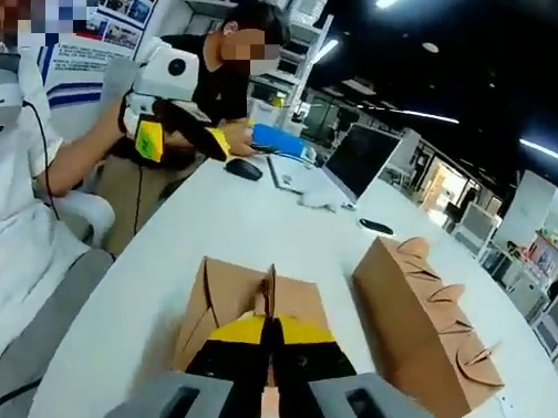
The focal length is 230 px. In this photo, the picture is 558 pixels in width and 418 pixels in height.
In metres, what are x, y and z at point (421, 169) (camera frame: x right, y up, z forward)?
(3.399, 0.926, 4.772)

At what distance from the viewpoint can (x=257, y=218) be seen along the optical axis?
42.7cm

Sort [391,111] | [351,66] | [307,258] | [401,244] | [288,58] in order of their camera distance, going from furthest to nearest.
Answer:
[391,111]
[351,66]
[288,58]
[307,258]
[401,244]

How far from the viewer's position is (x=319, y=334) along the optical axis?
9.2 centimetres

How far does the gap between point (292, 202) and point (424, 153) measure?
5592 millimetres

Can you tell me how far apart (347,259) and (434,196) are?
5.339 metres

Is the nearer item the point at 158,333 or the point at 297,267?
the point at 158,333

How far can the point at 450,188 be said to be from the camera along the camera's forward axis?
4.185 meters

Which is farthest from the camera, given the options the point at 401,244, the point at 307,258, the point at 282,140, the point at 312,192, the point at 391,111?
the point at 391,111

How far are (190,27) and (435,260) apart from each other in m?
3.181

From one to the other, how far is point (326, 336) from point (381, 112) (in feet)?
19.733

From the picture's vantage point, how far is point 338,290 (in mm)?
320

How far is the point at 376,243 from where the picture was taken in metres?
0.335

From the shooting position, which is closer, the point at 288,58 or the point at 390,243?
the point at 390,243

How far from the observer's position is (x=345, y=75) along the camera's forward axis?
15.319 ft

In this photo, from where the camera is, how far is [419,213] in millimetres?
1101

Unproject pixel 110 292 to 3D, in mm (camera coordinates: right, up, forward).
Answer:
(-167, -84, 176)

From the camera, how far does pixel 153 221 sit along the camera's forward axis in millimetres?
301

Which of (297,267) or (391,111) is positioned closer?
(297,267)

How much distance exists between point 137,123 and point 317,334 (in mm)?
226

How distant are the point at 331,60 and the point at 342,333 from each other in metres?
5.363

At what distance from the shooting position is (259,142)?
1103 mm

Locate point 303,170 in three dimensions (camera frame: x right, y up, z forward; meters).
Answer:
(0.090, 0.138, 0.834)
